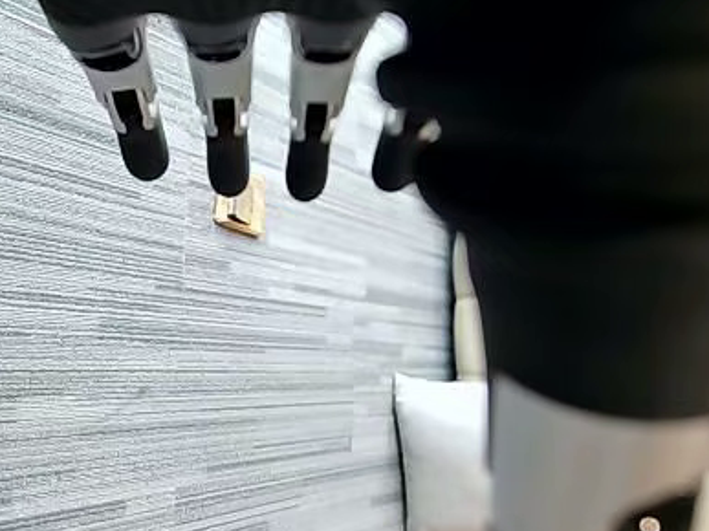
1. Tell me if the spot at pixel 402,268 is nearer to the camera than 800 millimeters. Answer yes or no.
No
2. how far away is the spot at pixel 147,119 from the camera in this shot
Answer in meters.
Roughly 0.159 meters
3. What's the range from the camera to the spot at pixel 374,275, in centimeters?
Roughly 135.3 centimeters
